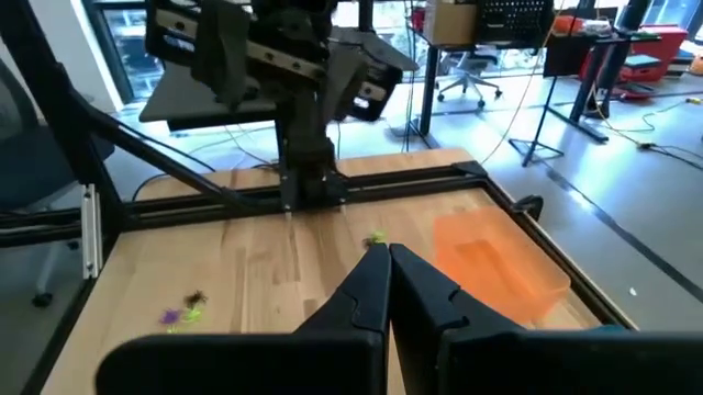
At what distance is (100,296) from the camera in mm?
535

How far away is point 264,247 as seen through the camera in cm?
62.8

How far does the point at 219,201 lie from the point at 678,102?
4684 mm

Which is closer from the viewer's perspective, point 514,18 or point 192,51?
point 192,51

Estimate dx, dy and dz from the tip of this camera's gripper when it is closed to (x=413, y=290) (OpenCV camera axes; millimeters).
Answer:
(1, 1, -35)

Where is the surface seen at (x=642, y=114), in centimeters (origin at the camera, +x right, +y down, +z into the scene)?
(268.6, -78.4, 334.7)

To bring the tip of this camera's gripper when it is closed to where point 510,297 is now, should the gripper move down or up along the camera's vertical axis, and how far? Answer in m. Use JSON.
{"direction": "down", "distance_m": 0.135}

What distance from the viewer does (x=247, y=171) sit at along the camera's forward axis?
2.744ft

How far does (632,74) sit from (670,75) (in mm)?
1093

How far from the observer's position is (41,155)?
61.19 inches

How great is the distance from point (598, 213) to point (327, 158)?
212.1cm

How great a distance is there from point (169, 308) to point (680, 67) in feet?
18.658

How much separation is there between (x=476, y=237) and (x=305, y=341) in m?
0.649

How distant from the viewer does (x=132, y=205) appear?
2.252 ft

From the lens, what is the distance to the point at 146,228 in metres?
0.665

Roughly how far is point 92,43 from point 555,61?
12.130ft

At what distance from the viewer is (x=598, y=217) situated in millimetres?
2107

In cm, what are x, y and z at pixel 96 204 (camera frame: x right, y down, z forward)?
(-44.3, 1.3, 59.5)

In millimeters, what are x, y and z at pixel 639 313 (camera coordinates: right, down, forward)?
(1236, 512, 1552)

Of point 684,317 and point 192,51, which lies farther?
point 684,317

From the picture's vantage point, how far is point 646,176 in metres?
2.485

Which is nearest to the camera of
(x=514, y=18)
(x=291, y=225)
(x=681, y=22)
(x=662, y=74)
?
(x=291, y=225)

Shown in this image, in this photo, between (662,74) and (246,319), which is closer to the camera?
(246,319)

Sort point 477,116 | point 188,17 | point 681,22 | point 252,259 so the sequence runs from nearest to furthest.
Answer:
point 188,17
point 252,259
point 477,116
point 681,22

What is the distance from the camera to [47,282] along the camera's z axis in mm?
1585

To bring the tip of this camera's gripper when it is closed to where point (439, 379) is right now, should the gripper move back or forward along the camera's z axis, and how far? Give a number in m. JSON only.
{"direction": "back", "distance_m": 0.050}

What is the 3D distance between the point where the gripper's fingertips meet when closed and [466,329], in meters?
0.052
